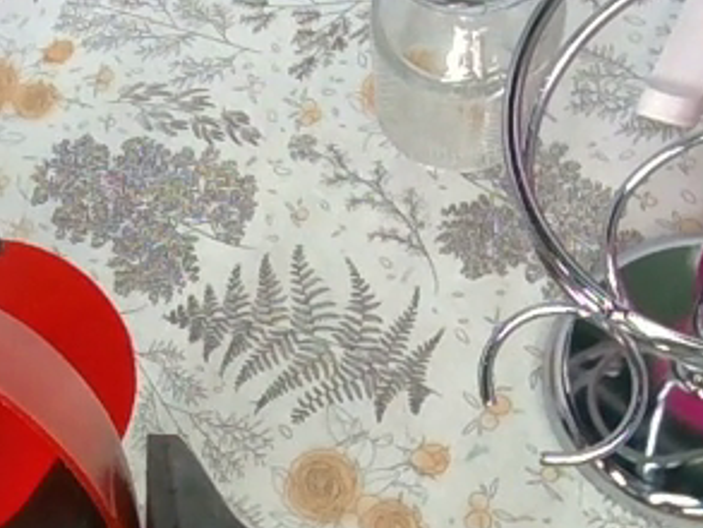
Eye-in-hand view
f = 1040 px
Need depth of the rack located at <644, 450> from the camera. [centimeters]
roughly 51.6 cm
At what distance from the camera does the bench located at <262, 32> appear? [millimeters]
roughly 670 mm
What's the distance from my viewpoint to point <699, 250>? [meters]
roughly 0.552 m
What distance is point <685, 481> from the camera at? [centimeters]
roughly 50.9 cm
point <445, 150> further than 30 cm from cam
yes
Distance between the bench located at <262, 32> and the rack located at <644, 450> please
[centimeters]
roughly 33.9 cm
